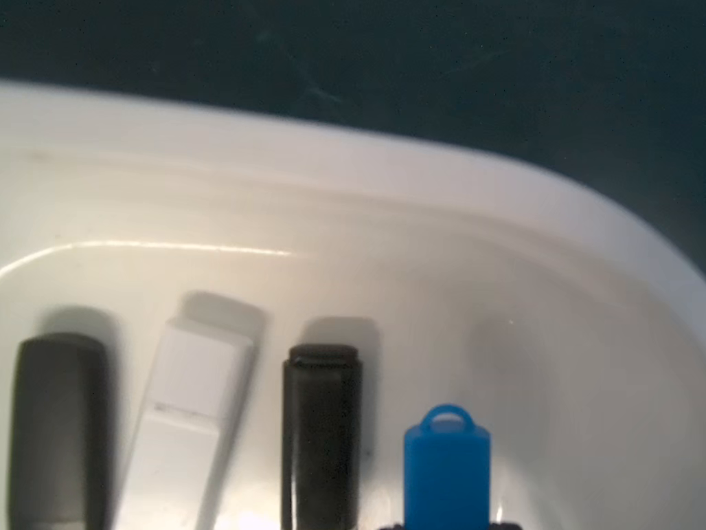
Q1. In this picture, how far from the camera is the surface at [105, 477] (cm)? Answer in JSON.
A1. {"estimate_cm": 11.1}

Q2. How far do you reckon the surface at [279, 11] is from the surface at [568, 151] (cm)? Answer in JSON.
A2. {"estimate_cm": 7.4}

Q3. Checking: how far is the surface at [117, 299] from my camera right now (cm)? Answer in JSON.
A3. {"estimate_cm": 11.2}

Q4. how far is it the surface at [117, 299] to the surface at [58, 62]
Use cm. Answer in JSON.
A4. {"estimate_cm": 4.9}

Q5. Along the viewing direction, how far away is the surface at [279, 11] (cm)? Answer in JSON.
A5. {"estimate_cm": 11.2}

